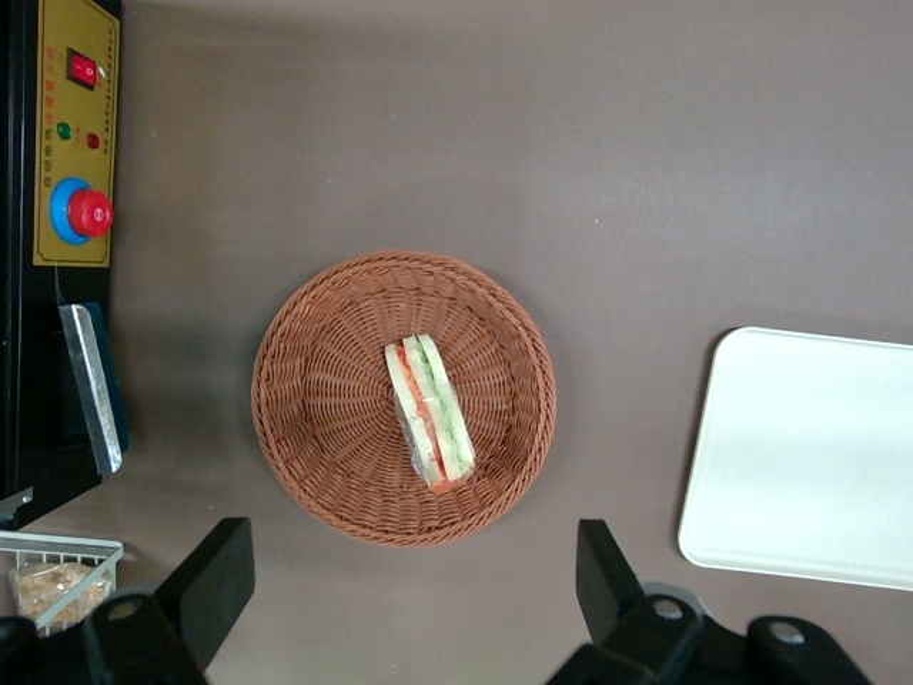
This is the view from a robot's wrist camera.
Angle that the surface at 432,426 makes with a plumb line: 47°
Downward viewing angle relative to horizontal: 81°
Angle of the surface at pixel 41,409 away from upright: 2°
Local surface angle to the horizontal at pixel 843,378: 1°
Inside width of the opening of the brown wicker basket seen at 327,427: 0.27 m
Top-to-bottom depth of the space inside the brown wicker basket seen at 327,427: 0.04 m
